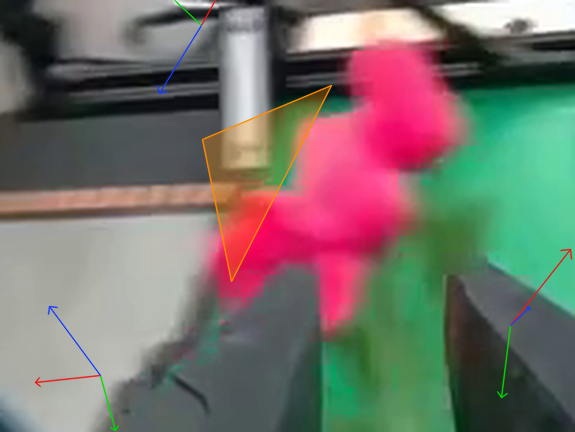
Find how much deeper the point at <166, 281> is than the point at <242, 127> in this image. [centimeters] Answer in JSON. {"answer_cm": 121}
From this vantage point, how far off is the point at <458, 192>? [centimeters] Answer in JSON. {"answer_cm": 76}
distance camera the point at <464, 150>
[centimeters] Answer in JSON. {"answer_cm": 81}
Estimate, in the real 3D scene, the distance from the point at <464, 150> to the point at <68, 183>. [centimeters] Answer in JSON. {"answer_cm": 180}
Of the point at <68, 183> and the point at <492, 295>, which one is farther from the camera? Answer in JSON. {"answer": "point at <68, 183>"}
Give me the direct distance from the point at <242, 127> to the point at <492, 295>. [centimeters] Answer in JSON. {"answer_cm": 76}
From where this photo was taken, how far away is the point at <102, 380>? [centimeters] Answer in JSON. {"answer_cm": 185}
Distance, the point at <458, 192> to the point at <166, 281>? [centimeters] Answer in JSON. {"answer_cm": 137}
